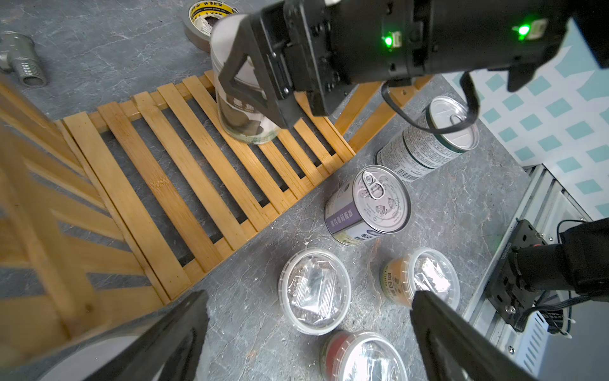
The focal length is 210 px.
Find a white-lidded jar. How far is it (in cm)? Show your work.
Pixel: (314, 278)
Edge pixels: (278, 287), (350, 295)
Size in the image = √((350 - 278)² + (295 - 287)²) = 72 px
Actual size ≈ 7.0 cm
Depth = focal length × actual size / size in the image = 210 × 7.0 / 72 = 20.4 cm
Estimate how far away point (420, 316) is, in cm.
9.2
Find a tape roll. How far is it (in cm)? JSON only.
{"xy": [201, 13], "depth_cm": 34.4}
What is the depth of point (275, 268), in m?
0.250
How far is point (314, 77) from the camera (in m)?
0.134
